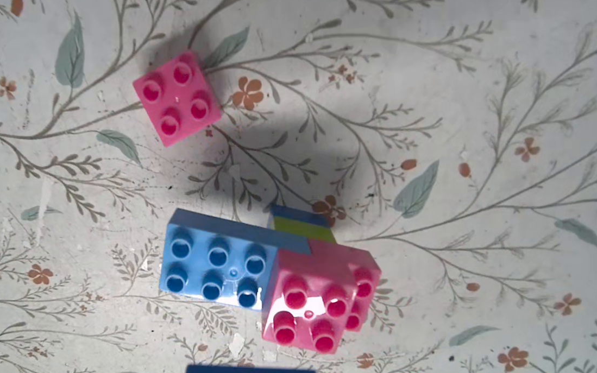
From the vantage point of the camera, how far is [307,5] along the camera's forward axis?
188 mm

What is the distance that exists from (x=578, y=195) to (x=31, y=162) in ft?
1.010

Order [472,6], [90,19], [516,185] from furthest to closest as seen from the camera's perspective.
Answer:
1. [516,185]
2. [472,6]
3. [90,19]

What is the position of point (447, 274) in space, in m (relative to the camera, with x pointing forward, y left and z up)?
(0.234, -0.090, -0.052)

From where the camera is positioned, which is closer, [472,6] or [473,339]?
[472,6]

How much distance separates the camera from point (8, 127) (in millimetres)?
182

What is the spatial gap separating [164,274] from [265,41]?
11.7 centimetres

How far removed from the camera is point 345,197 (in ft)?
0.703

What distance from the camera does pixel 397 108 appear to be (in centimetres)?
20.6

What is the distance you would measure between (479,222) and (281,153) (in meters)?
0.123

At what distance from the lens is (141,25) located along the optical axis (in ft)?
0.592

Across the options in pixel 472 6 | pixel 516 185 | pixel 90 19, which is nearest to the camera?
pixel 90 19

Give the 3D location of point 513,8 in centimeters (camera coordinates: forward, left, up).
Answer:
(20.1, -10.0, 7.7)

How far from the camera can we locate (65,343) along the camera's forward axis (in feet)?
0.709

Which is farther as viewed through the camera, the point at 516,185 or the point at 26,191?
the point at 516,185

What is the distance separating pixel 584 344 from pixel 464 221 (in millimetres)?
126

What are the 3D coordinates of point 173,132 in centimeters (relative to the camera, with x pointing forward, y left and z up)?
(17.2, 6.1, 2.4)

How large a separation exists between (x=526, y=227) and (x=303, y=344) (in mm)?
160

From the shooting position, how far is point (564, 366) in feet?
0.858

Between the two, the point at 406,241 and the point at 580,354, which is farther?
the point at 580,354

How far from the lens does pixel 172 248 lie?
14.7cm

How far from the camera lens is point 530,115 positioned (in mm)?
215

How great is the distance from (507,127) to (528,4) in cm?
5.3
